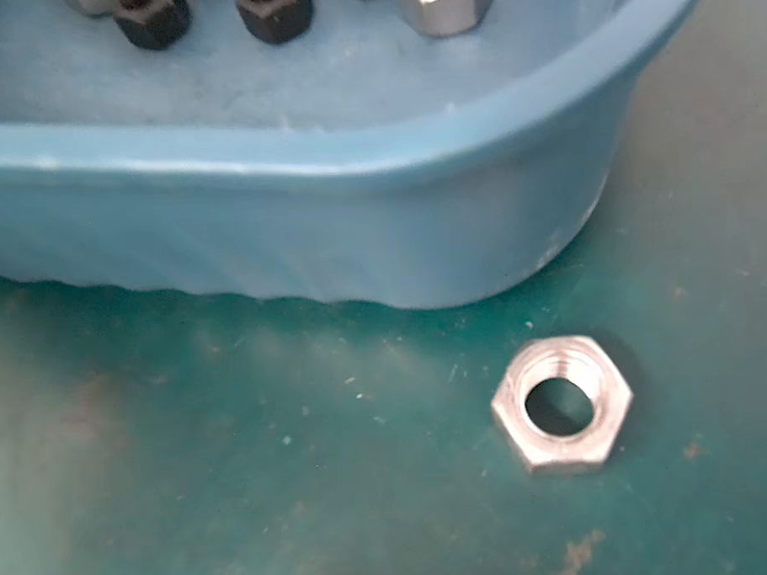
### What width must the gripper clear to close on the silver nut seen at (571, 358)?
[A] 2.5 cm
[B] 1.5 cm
[A] 2.5 cm

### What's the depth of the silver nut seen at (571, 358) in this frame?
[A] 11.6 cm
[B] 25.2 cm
[A] 11.6 cm

